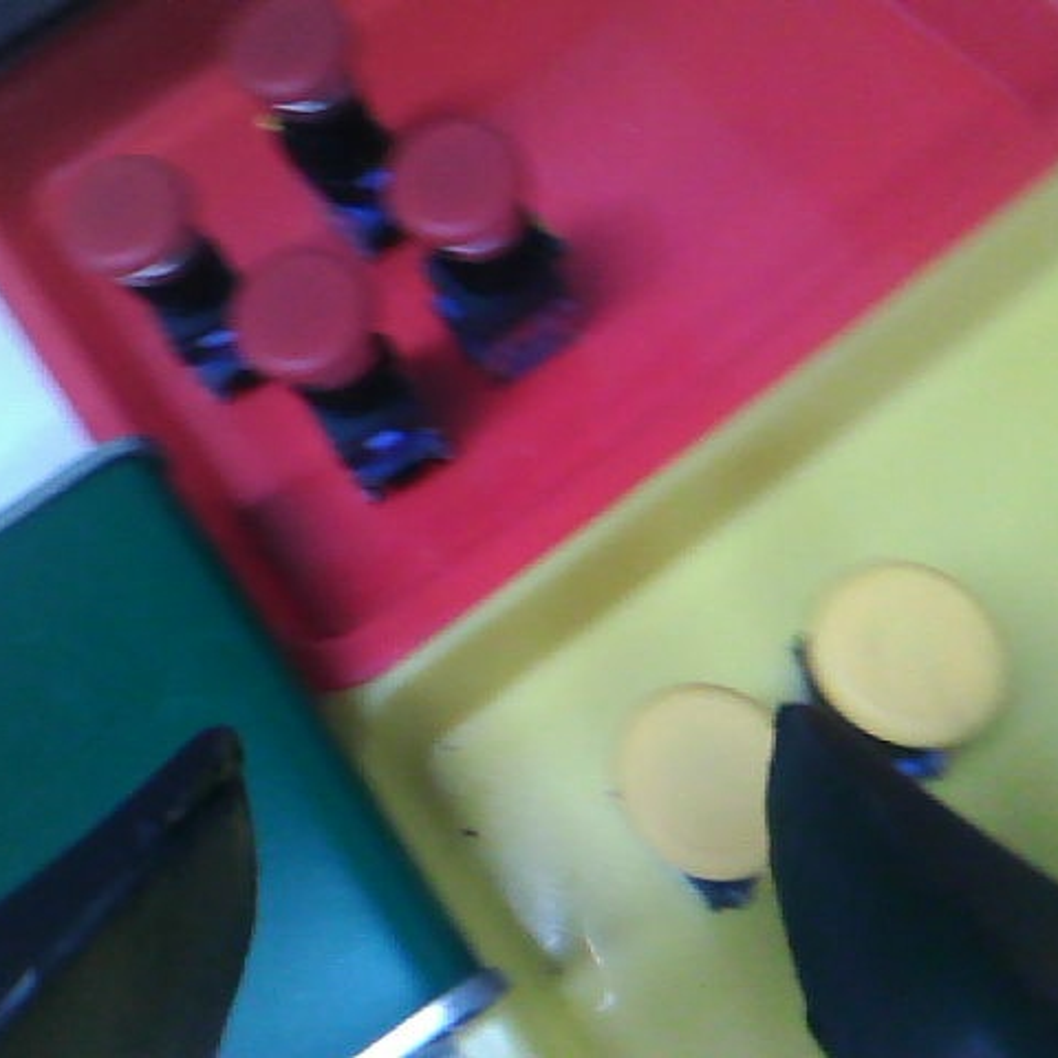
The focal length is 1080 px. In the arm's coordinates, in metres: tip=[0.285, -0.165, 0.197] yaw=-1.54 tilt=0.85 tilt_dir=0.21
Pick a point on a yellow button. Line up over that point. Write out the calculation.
Yellow button: at (695, 748)
Where the gripper would land: (665, 944)
Error right in the image ≈ 0.016 m
Error up in the image ≈ 0.031 m
Image right, in the arm's axes = (cos(yaw), sin(yaw)) = (cos(-1.54), sin(-1.54)) = (0.031, -1.000)
Image up, in the arm's axes = (-sin(yaw), cos(yaw)) = (1.000, 0.031)
Move = error right × image right + error up × image up = 0.016 × (0.031, -1.000) + 0.031 × (1.000, 0.031) = (0.031, -0.015) m
Target = tip + move = (0.285, -0.165) + (0.031, -0.015) = (0.316, -0.180) m
Distance to move = √(0.031² + (-0.015)²) = 0.034 m
Lined up before the move (within 0.02 m)? 0.034 ≥ 0.02, so no
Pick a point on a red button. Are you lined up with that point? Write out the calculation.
Red button: at (305, 307)
Where the gripper would land: (665, 944)
Error right in the image ≈ -0.067 m
Error up in the image ≈ 0.143 m
Image right, in the arm's axes = (cos(yaw), sin(yaw)) = (cos(-1.54), sin(-1.54)) = (0.031, -1.000)
Image up, in the arm's axes = (-sin(yaw), cos(yaw)) = (1.000, 0.031)
Move = error right × image right + error up × image up = -0.067 × (0.031, -1.000) + 0.143 × (1.000, 0.031) = (0.141, 0.071) m
Target = tip + move = (0.285, -0.165) + (0.141, 0.071) = (0.426, -0.094) m
Distance to move = √(0.141² + 0.071²) = 0.158 m
Lined up (within 0.02 m)? 0.158 ≥ 0.02, so no
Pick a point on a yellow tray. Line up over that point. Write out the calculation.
Yellow tray: at (1003, 430)
Where the gripper would land: (665, 944)
Error right in the image ≈ 0.111 m
Error up in the image ≈ 0.133 m
Image right, in the arm's axes = (cos(yaw), sin(yaw)) = (cos(-1.54), sin(-1.54)) = (0.031, -1.000)
Image up, in the arm's axes = (-sin(yaw), cos(yaw)) = (1.000, 0.031)
Move = error right × image right + error up × image up = 0.111 × (0.031, -1.000) + 0.133 × (1.000, 0.031) = (0.136, -0.107) m
Target = tip + move = (0.285, -0.165) + (0.136, -0.107) = (0.421, -0.272) m
Distance to move = √(0.136² + (-0.107)²) = 0.173 m
Lined up before the move (within 0.02 m)? 0.173 ≥ 0.02, so no
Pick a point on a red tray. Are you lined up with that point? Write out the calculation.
Red tray: at (754, 164)
Where the gripper would land: (665, 944)
Error right in the image ≈ 0.054 m
Error up in the image ≈ 0.234 m
Image right, in the arm's axes = (cos(yaw), sin(yaw)) = (cos(-1.54), sin(-1.54)) = (0.031, -1.000)
Image up, in the arm's axes = (-sin(yaw), cos(yaw)) = (1.000, 0.031)
Move = error right × image right + error up × image up = 0.054 × (0.031, -1.000) + 0.234 × (1.000, 0.031) = (0.236, -0.047) m
Target = tip + move = (0.285, -0.165) + (0.236, -0.047) = (0.521, -0.212) m
Distance to move = √(0.236² + (-0.047)²) = 0.241 m
Lined up (within 0.02 m)? 0.241 ≥ 0.02, so no
